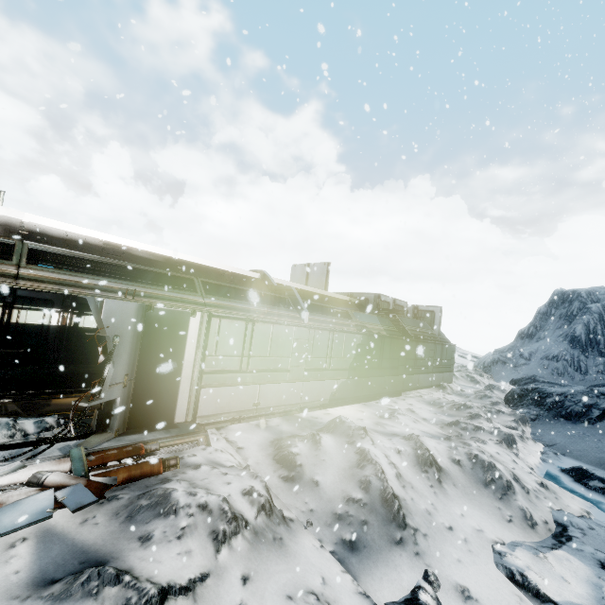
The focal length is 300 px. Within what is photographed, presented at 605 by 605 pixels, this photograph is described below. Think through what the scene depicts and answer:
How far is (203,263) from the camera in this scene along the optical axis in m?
10.7

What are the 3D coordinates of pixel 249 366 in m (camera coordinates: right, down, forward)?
(-1.48, 1.77, 8.41)

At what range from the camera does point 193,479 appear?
16.3ft

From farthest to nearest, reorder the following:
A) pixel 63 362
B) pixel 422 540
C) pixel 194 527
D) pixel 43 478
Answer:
pixel 63 362, pixel 422 540, pixel 43 478, pixel 194 527

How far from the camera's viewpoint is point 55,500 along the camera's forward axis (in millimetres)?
4273

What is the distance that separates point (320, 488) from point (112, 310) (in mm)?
5297

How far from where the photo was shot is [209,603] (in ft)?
11.0

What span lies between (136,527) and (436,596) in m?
4.41

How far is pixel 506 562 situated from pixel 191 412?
273 inches

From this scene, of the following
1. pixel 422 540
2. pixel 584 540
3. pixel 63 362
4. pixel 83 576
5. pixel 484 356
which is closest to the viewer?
pixel 83 576

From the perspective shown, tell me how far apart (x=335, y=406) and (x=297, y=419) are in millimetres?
2306

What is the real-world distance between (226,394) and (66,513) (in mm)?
3946

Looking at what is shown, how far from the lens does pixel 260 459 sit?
683 centimetres

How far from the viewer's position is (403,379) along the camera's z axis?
15.0 metres

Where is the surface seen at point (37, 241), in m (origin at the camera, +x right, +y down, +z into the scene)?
(-6.01, -1.38, 6.85)

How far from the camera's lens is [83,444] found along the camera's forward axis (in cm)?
540

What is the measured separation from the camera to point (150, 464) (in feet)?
16.8

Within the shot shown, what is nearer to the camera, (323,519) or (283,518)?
(283,518)

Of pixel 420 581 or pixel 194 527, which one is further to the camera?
pixel 420 581

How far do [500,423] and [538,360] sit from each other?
20.1m

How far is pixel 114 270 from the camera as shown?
10836mm

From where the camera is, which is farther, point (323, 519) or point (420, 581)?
point (323, 519)

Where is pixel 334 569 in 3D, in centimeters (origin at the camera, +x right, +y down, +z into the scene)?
(48, 407, 461)
